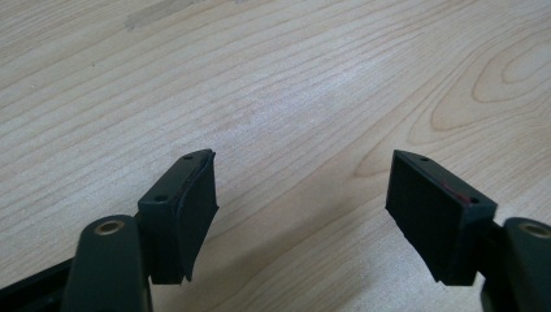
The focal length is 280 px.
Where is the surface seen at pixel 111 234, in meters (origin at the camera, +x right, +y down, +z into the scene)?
(-0.037, 0.018, 0.063)

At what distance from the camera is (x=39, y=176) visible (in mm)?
113

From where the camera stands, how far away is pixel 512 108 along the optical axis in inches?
5.44

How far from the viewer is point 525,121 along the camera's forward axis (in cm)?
13.6

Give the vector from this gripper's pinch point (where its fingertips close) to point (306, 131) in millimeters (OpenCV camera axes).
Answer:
(4, -17, 15)

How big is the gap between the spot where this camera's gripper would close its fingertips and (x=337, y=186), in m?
0.020

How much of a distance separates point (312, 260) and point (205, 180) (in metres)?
0.055

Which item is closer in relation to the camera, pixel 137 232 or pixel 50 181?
pixel 137 232

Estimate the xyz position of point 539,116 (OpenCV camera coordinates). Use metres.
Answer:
(0.131, -0.019, 0.138)

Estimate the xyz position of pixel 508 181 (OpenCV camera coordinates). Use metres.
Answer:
(0.106, 0.012, 0.126)

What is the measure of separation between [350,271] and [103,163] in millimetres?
110

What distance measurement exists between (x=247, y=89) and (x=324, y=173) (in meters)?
0.053

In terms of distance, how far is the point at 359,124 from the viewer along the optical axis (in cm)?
13.1

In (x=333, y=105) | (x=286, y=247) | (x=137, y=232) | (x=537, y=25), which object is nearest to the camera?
(x=137, y=232)

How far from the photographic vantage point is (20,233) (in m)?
0.106

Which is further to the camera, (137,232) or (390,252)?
(390,252)

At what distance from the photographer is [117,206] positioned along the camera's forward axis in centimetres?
11.2

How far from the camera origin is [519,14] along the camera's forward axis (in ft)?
0.519

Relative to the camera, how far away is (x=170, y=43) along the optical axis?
0.450 ft

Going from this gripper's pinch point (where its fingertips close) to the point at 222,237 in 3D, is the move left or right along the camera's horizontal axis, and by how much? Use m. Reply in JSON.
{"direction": "left", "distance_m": 0.031}

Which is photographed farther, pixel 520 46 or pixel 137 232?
pixel 520 46

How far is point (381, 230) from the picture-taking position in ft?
0.381

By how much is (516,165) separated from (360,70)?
8.4cm

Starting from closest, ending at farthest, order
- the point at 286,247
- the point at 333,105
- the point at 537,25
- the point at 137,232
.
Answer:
1. the point at 137,232
2. the point at 286,247
3. the point at 333,105
4. the point at 537,25

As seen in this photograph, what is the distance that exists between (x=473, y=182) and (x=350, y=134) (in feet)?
0.193

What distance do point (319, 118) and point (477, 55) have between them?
3.76 inches

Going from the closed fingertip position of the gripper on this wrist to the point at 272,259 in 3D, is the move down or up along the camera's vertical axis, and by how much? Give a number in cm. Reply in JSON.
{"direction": "down", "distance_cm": 3.4}
